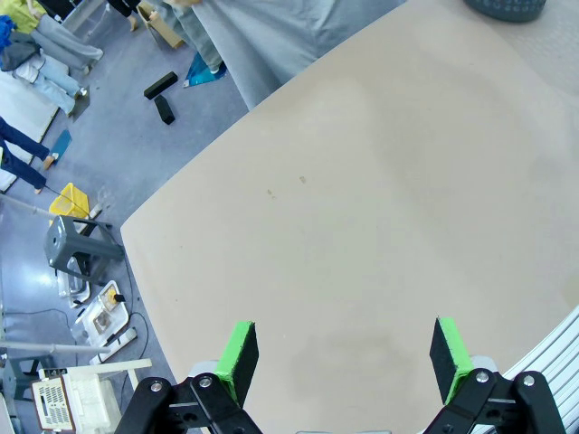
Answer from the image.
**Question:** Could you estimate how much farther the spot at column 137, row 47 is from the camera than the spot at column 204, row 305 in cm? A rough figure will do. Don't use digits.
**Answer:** one hundred ninety-seven centimetres

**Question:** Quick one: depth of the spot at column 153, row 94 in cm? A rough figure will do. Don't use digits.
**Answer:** two hundred eleven centimetres

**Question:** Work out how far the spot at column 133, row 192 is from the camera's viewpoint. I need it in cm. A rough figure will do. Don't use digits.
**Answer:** one hundred ninety-four centimetres

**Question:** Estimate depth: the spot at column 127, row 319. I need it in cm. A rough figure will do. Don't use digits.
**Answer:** one hundred sixty-six centimetres

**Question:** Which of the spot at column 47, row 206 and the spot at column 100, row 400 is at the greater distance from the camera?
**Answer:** the spot at column 47, row 206

